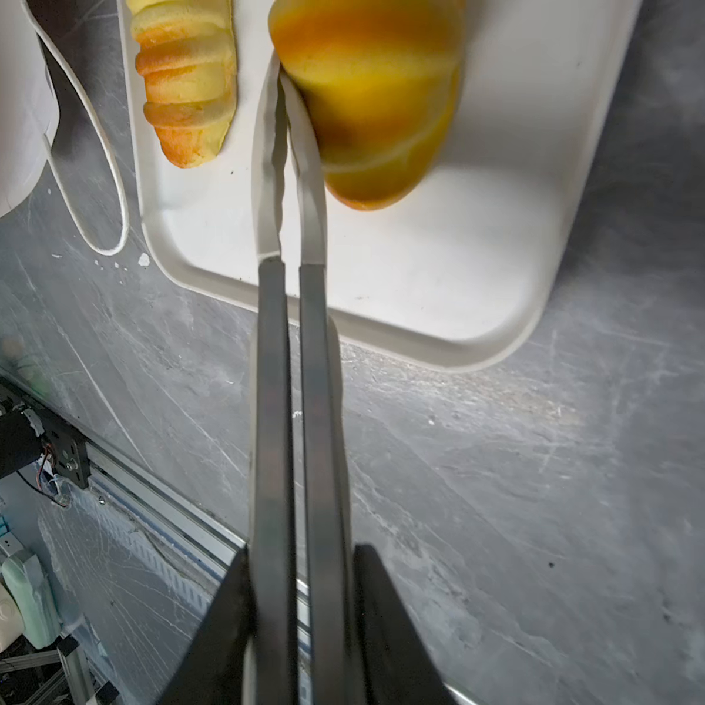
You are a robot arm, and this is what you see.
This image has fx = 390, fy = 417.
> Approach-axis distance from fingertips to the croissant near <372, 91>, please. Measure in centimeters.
Approx. 7.2 cm.
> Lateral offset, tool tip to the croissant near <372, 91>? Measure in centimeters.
Should be 2.2 cm right.
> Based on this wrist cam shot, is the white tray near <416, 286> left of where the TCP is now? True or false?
False.
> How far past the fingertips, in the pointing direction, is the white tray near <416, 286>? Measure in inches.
4.0 in along the approach axis.
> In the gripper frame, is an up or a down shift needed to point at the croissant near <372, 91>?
Go up.
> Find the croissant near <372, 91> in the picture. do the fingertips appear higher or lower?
In the picture, the fingertips appear lower than the croissant near <372, 91>.
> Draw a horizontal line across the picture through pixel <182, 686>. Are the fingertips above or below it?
The fingertips appear above pixel <182, 686> in the picture.
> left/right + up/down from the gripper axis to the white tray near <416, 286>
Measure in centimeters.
It's 5.1 cm right and 3.0 cm up.
